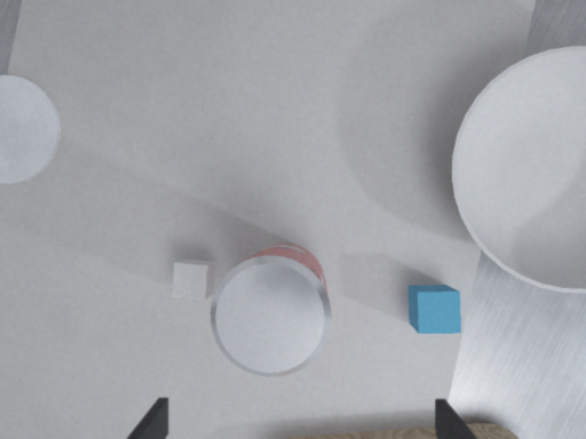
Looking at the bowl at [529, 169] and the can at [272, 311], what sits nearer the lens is the can.
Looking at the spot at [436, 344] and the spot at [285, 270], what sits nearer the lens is the spot at [285, 270].
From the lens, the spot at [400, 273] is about 13.1 inches away.
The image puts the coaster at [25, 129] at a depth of 13.6 inches.
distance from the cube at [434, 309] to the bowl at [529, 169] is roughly 5.4 inches
